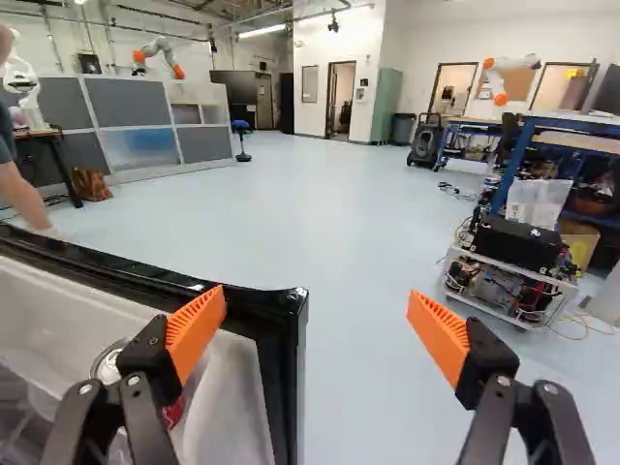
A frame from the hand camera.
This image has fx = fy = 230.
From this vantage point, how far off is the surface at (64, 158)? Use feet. 7.8 ft
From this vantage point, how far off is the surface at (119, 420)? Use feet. 0.3 ft
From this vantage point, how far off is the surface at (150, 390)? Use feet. 0.3 ft
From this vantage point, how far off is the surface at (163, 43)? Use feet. 9.8 ft
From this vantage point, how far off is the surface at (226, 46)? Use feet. 23.0 ft
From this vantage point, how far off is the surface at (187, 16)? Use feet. 21.0 ft
